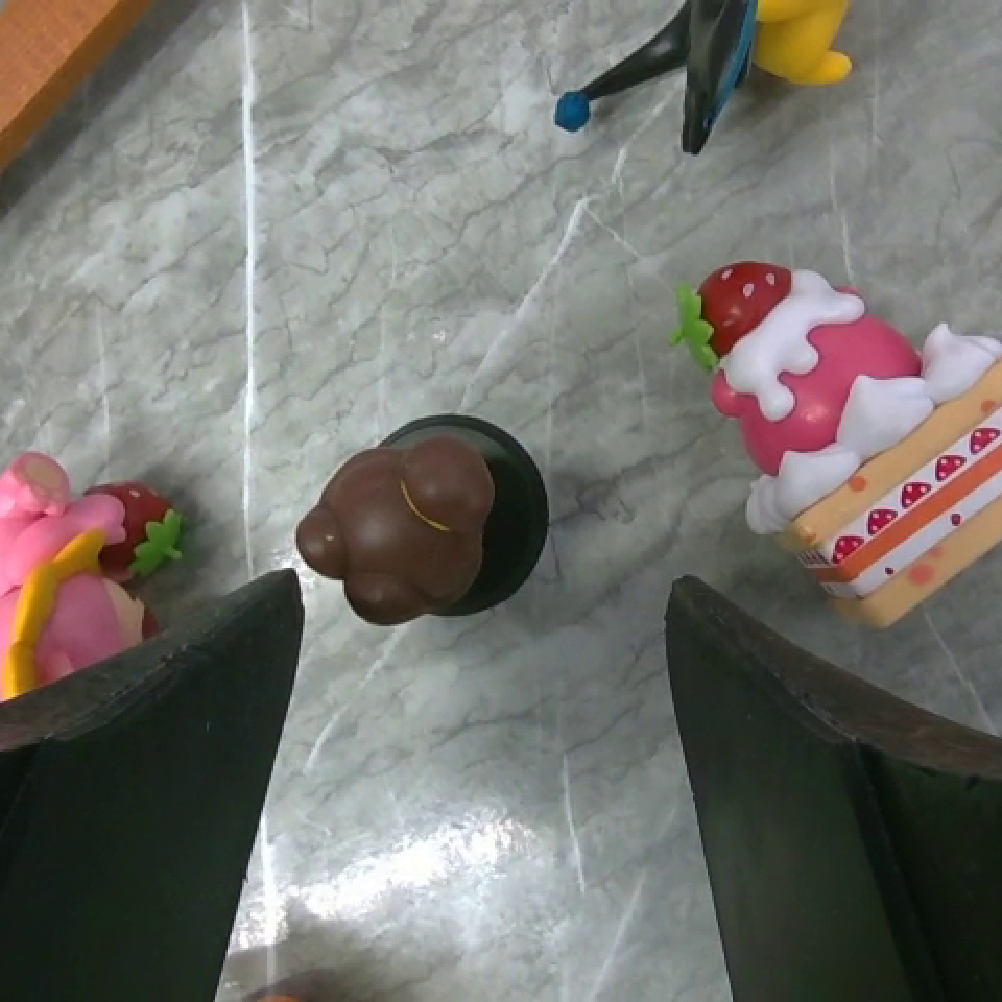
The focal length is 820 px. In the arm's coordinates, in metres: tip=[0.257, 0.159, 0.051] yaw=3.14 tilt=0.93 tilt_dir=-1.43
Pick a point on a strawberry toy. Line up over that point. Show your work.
Strawberry toy: pixel (153, 522)
Spot straight below the gripper: (477, 599)
Offset right in the image ≈ -0.085 m
Offset up in the image ≈ 0.014 m
Image right, in the arm's axes = (cos(yaw), sin(yaw)) = (cos(3.14), sin(3.14)) = (-1.000, 0.002)
Image up, in the arm's axes = (-sin(yaw), cos(yaw)) = (-0.002, -1.000)
Move = offset right × image right + offset up × image up = -0.085 × (-1.000, 0.002) + 0.014 × (-0.002, -1.000) = (0.085, -0.014) m
New position = tip + move = (0.257, 0.159) + (0.085, -0.014) = (0.342, 0.145) m
Distance to move = √(0.085² + (-0.014)²) = 0.086 m
Lined up already (within 0.02 m)? 0.086 ≥ 0.02, so no
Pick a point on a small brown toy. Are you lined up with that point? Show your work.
Small brown toy: pixel (428, 522)
Spot straight below the gripper: (477, 599)
Offset right in the image ≈ -0.006 m
Offset up in the image ≈ 0.014 m
Image right, in the arm's axes = (cos(yaw), sin(yaw)) = (cos(3.14), sin(3.14)) = (-1.000, 0.002)
Image up, in the arm's axes = (-sin(yaw), cos(yaw)) = (-0.002, -1.000)
Move = offset right × image right + offset up × image up = -0.006 × (-1.000, 0.002) + 0.014 × (-0.002, -1.000) = (0.006, -0.014) m
New position = tip + move = (0.257, 0.159) + (0.006, -0.014) = (0.263, 0.145) m
Distance to move = √(0.006² + (-0.014)²) = 0.015 m
Lined up (within 0.02 m)? 0.015 < 0.02, so yes
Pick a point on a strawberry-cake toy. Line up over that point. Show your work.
Strawberry-cake toy: pixel (900, 458)
Spot straight below the gripper: (477, 599)
Offset right in the image ≈ 0.073 m
Offset up in the image ≈ 0.024 m
Image right, in the arm's axes = (cos(yaw), sin(yaw)) = (cos(3.14), sin(3.14)) = (-1.000, 0.002)
Image up, in the arm's axes = (-sin(yaw), cos(yaw)) = (-0.002, -1.000)
Move = offset right × image right + offset up × image up = 0.073 × (-1.000, 0.002) + 0.024 × (-0.002, -1.000) = (-0.073, -0.024) m
New position = tip + move = (0.257, 0.159) + (-0.073, -0.024) = (0.184, 0.135) m
Distance to move = √((-0.073)² + (-0.024)²) = 0.077 m
Lined up already (within 0.02 m)? 0.077 ≥ 0.02, so no
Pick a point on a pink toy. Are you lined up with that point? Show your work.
Pink toy: pixel (28, 516)
Spot straight below the gripper: (477, 599)
Offset right in the image ≈ -0.101 m
Offset up in the image ≈ 0.016 m
Image right, in the arm's axes = (cos(yaw), sin(yaw)) = (cos(3.14), sin(3.14)) = (-1.000, 0.002)
Image up, in the arm's axes = (-sin(yaw), cos(yaw)) = (-0.002, -1.000)
Move = offset right × image right + offset up × image up = -0.101 × (-1.000, 0.002) + 0.016 × (-0.002, -1.000) = (0.101, -0.016) m
New position = tip + move = (0.257, 0.159) + (0.101, -0.016) = (0.358, 0.143) m
Distance to move = √(0.101² + (-0.016)²) = 0.102 m
Lined up (within 0.02 m)? 0.102 ≥ 0.02, so no
